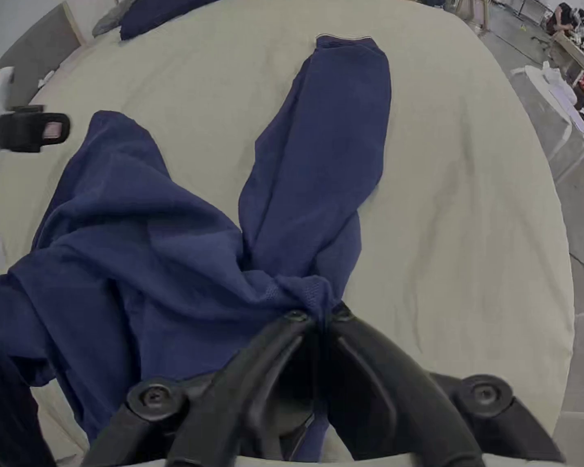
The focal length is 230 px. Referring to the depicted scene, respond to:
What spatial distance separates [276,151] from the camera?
0.614 feet

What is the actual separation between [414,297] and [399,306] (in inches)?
0.52

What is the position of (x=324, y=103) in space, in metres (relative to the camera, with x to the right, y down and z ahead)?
(0.028, -0.121, 0.192)

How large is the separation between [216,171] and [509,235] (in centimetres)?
27.9

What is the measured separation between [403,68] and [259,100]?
20.6 centimetres

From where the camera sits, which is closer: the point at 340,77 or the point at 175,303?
the point at 175,303

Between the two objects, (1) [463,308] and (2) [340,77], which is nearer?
(1) [463,308]

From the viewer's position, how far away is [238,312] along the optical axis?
0.14 metres

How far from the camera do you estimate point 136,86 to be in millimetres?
287

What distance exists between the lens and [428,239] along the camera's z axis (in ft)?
0.52

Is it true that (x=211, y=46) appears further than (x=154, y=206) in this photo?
Yes

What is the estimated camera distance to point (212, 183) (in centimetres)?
19.6

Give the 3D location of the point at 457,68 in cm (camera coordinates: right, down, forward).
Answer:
(26.0, -25.8, 23.8)

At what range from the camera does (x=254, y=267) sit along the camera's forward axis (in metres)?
0.15

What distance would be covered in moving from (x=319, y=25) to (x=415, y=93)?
9.64 inches

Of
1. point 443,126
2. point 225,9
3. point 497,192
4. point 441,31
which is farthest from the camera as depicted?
point 225,9

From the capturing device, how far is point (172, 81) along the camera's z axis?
0.889 feet

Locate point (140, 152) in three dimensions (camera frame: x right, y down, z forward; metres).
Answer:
(-0.160, -0.078, 0.201)

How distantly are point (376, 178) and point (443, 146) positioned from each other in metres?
0.09

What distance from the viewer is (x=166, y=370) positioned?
136 millimetres

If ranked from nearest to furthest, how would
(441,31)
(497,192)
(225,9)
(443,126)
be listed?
(497,192)
(443,126)
(441,31)
(225,9)

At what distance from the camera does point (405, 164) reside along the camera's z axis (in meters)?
0.18

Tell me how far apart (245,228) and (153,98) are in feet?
0.88
